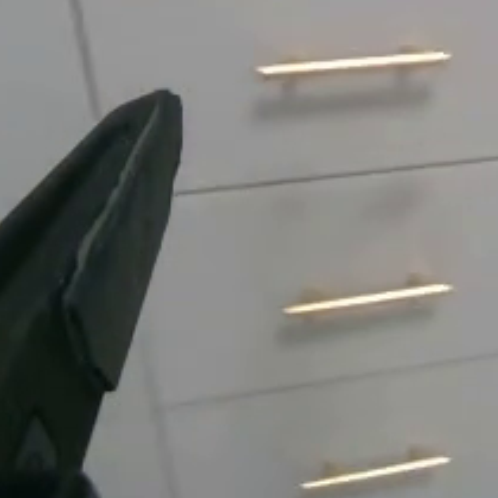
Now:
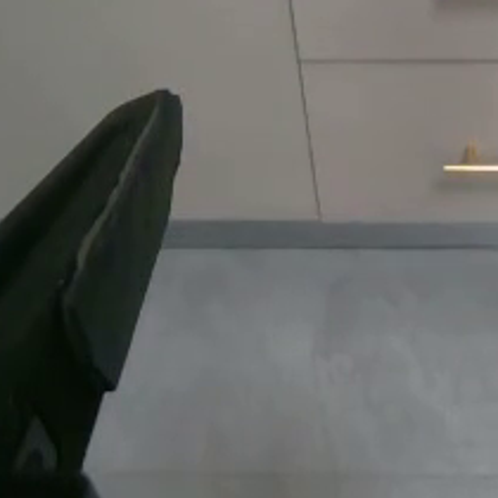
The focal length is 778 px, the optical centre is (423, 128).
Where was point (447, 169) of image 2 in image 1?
[305, 487]
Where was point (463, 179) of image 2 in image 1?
[323, 492]
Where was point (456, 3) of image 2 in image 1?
[296, 335]
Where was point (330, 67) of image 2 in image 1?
[186, 410]
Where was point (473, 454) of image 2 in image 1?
out of view
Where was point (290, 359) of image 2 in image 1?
out of view
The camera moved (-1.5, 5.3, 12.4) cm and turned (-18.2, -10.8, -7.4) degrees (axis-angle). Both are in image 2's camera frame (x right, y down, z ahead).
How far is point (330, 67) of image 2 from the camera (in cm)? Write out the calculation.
Same point in image 1: (186, 410)
Lens distortion: small
Corrected for the turn = (186, 410) rotated by (18.2, 10.8, 7.4) degrees = (333, 126)
Parallax in y = 126 - 67 = 59 px
Pixels from centre = 126 - 128 = -2 px
Depth = (focal length · move down - pixels from centre · move ahead) / parallax = (778 · 5.3 - (-2) · 12.4) / 59 = (4123.4 - (-24.8)) / 59 = 4148.2 / 59 = 70.3 cm
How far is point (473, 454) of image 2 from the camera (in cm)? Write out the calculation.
Same point in image 1: out of view, so can't triangulate
Depth ≈ 73.8 cm
